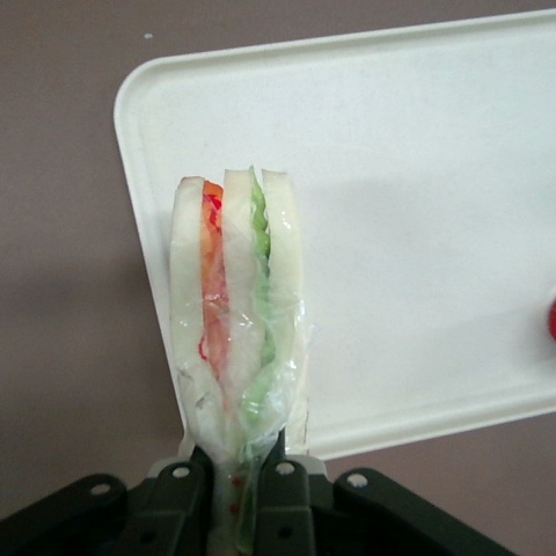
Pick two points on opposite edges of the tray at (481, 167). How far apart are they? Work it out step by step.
Actual size ≈ 27.9 cm
Edges: (390, 30), (441, 433)
Apparent size = √((441 - 390)² + (433 - 30)²) = 406 px
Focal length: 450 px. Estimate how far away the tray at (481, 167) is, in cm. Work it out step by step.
Depth = focal length · actual size / apparent size = 450 · 27.9 / 406 = 30.9 cm
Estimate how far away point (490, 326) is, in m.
0.33
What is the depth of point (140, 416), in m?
0.31
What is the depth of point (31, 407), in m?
0.30
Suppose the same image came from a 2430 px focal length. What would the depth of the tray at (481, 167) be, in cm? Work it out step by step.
Depth = focal length · actual size / apparent size = 2430 · 27.9 / 406 = 167.0 cm
